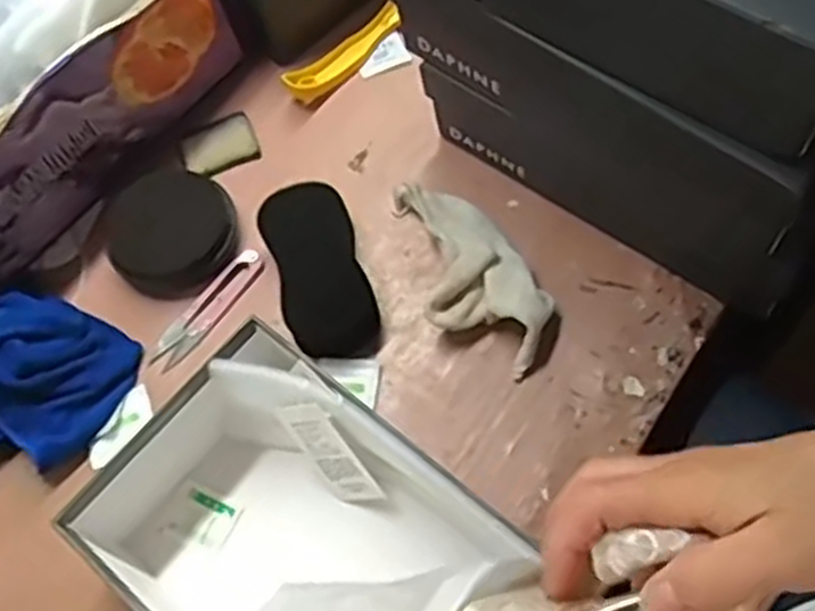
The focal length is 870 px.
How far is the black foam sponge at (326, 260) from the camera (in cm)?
63.8
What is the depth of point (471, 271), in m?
0.607
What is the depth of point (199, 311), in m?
0.630
